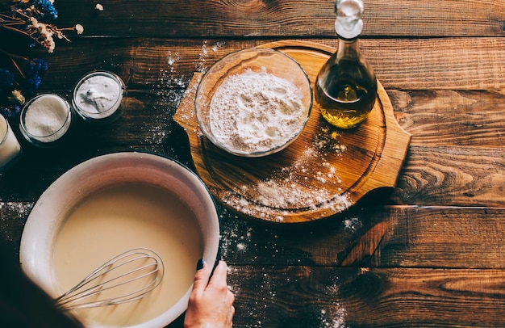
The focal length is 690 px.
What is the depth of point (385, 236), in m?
1.04
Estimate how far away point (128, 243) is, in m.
1.00
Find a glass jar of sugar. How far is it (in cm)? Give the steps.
Position in the image: (98, 97)
Edges: (81, 117), (118, 76)
Apparent size = √((118 − 81)² + (117 − 76)²) = 55 px
Actual size ≈ 8.5 cm
Distance = focal length × actual size ÷ apparent size = 690 × 8.5 ÷ 55 = 106.6 cm
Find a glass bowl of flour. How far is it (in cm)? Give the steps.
Position in the image: (253, 102)
Edges: (198, 120), (310, 83)
Apparent size = √((310 − 198)² + (120 − 83)²) = 118 px
Actual size ≈ 17.6 cm
Distance = focal length × actual size ÷ apparent size = 690 × 17.6 ÷ 118 = 102.9 cm
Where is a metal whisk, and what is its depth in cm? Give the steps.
Position in the image: (116, 281)
Edges: (56, 306), (162, 261)
Apparent size = √((162 − 56)² + (306 − 261)²) = 115 px
Actual size ≈ 16.4 cm
Distance = focal length × actual size ÷ apparent size = 690 × 16.4 ÷ 115 = 98.4 cm
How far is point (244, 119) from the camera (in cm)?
101.8
